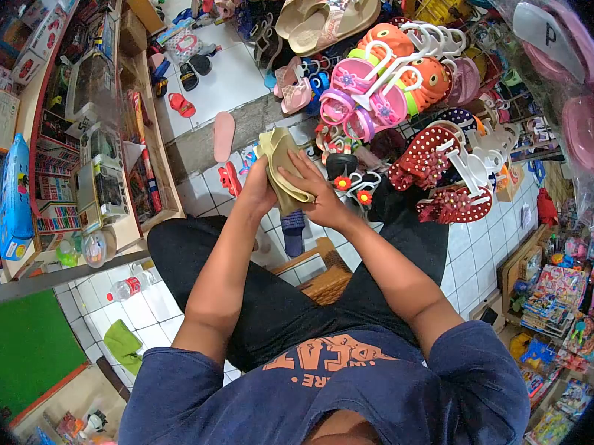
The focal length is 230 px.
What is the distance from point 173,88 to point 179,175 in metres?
0.481

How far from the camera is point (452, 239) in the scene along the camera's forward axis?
3.453ft

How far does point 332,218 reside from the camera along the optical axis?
1.379 ft

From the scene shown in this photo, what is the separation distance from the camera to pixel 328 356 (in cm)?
28.3

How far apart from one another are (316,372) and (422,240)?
1.082 ft

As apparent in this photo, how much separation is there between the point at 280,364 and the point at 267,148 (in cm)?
35.8

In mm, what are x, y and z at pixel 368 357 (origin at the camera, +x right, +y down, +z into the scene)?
(104, 196, 277)

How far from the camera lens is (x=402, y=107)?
0.276 m

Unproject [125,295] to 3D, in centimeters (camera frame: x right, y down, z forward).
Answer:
(-75.8, 32.9, 76.1)

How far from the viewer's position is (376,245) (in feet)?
1.329

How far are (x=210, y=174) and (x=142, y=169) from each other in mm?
371

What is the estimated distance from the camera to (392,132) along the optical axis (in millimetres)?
590

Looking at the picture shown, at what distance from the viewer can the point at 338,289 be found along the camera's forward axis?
555 mm

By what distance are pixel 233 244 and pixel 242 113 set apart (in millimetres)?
765

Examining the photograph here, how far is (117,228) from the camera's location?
43.8 cm

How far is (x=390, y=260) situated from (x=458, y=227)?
1.002 metres

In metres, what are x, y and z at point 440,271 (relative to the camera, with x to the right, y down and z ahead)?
(0.323, 0.110, 0.432)

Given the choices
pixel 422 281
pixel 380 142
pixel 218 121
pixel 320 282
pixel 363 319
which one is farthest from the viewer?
pixel 218 121

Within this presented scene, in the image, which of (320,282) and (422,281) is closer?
(422,281)

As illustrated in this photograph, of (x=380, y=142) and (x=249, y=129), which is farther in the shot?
(x=249, y=129)

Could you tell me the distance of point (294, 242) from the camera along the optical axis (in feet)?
3.270

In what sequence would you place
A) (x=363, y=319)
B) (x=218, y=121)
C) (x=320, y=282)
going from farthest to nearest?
(x=218, y=121) > (x=320, y=282) > (x=363, y=319)
